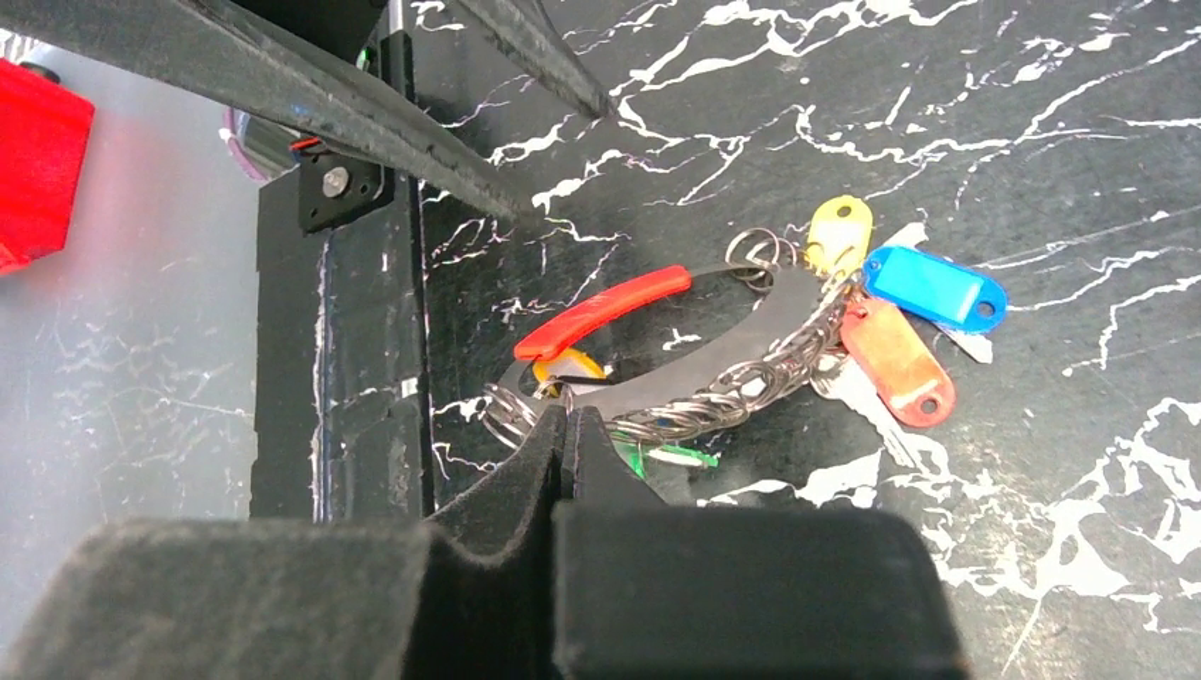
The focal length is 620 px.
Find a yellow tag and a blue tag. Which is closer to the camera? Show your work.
Yellow tag: pixel (840, 230), depth ~ 22.9 cm
Blue tag: pixel (936, 289), depth ~ 20.3 cm
Compare the depths: 20.3 < 22.9
Closer to the camera: blue tag
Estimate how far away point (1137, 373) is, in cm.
19.0
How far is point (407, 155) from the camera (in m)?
0.120
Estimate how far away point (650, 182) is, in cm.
28.3
